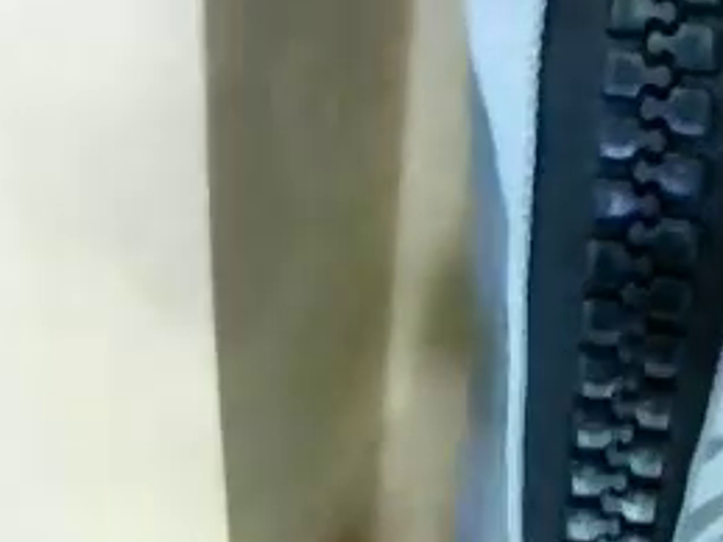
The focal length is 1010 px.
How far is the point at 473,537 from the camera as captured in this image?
0.173 meters

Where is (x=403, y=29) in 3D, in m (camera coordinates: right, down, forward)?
(0.008, -0.052, 0.216)

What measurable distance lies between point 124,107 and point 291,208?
43 mm

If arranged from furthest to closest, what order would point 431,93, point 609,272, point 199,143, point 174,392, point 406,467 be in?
point 406,467, point 431,93, point 174,392, point 199,143, point 609,272

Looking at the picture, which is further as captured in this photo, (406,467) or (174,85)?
(406,467)

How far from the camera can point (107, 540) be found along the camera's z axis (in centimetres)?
20.2

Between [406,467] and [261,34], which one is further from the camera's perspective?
[406,467]

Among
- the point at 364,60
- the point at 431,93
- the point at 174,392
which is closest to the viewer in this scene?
the point at 174,392

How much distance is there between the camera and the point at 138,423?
0.601ft

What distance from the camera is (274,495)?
204 millimetres

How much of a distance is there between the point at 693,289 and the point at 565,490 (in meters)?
0.038

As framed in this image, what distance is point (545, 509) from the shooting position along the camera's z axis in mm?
152

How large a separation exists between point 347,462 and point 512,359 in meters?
0.110

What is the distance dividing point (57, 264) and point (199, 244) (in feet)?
0.099

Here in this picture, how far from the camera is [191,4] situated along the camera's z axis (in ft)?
0.467

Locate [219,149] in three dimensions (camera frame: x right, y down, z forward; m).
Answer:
(-0.022, -0.019, 0.156)

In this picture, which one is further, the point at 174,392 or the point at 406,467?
the point at 406,467

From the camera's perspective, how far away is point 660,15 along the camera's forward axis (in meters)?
0.121

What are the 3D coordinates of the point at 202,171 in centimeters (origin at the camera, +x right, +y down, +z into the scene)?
(-2.4, -1.5, 15.5)

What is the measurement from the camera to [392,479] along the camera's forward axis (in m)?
0.273

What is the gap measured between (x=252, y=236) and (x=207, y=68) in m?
0.035

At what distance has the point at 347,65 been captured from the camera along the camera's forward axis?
19.5 cm

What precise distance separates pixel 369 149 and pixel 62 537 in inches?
4.14
